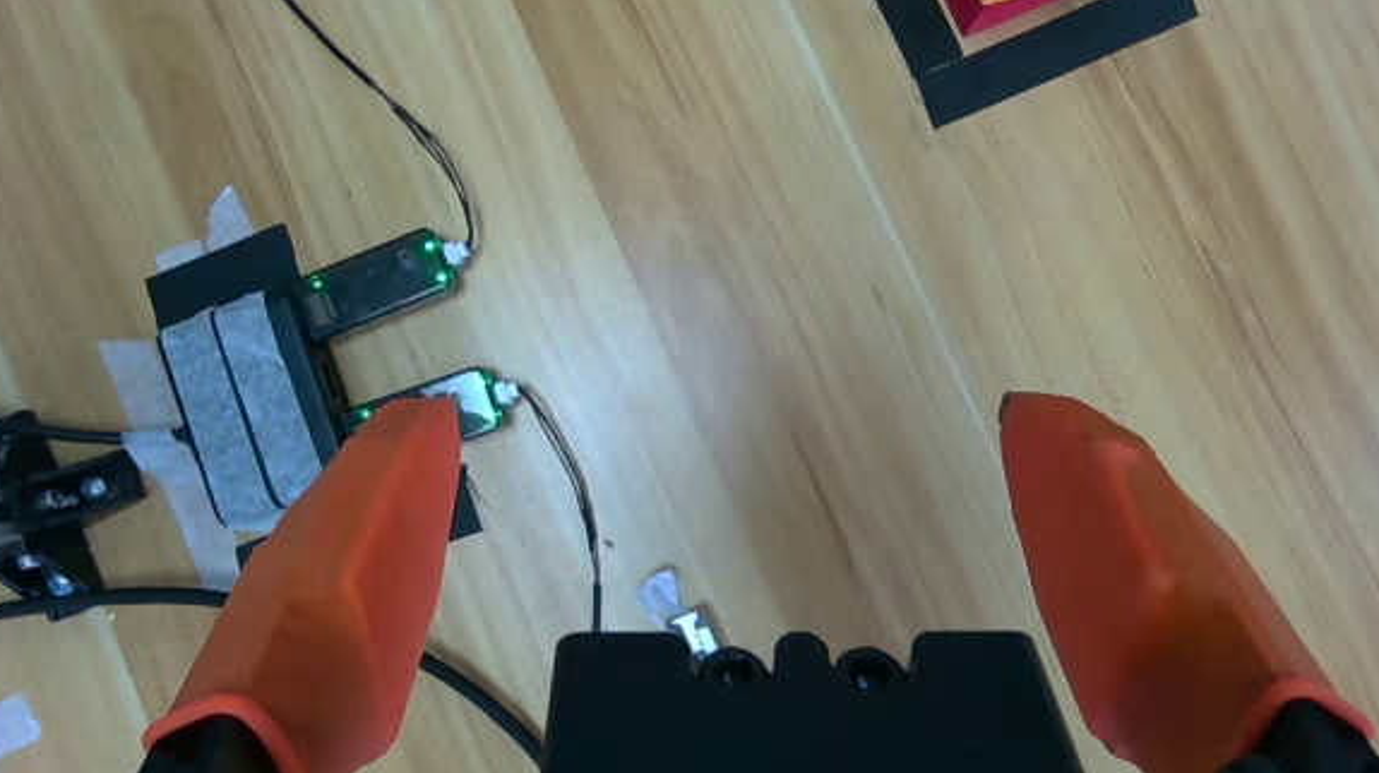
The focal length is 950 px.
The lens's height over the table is 33.3cm.
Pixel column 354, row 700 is 23.2cm above the table.
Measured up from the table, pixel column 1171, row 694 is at 22.9cm.
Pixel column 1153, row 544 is 22.6cm above the table.
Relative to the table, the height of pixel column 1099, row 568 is 21.7cm.
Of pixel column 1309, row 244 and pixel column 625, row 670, pixel column 625, row 670 is higher.
